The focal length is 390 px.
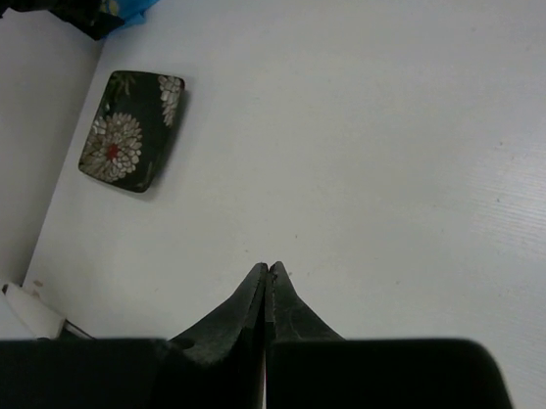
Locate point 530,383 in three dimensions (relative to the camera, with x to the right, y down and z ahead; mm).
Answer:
(231, 160, 331)

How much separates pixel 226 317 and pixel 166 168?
0.545 meters

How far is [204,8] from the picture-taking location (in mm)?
641

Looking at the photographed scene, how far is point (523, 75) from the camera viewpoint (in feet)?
1.274

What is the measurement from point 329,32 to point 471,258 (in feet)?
1.092

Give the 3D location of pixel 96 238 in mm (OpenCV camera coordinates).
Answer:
(-296, 57, 654)

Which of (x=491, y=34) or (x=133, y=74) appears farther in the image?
(x=133, y=74)

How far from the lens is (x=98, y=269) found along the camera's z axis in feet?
2.088

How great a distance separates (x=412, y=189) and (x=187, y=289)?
1.066 feet

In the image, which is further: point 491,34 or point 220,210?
point 220,210

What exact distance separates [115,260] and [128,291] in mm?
61

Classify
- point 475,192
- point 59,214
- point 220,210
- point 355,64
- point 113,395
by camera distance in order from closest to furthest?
point 113,395 → point 475,192 → point 355,64 → point 220,210 → point 59,214

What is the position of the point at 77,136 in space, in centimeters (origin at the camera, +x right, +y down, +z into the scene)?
(-36.9, -12.9, 74.4)

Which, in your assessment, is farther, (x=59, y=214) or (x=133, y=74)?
(x=59, y=214)

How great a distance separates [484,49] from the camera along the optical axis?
412 mm

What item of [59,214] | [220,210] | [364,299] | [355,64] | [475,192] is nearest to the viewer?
[475,192]

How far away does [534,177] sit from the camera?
14.30 inches

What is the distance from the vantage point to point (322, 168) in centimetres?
47.5

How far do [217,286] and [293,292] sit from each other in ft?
1.388

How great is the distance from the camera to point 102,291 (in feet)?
2.037

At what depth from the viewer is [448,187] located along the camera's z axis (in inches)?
15.74

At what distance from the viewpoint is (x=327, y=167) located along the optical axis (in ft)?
1.547

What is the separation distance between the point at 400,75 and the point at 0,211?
27.78 inches
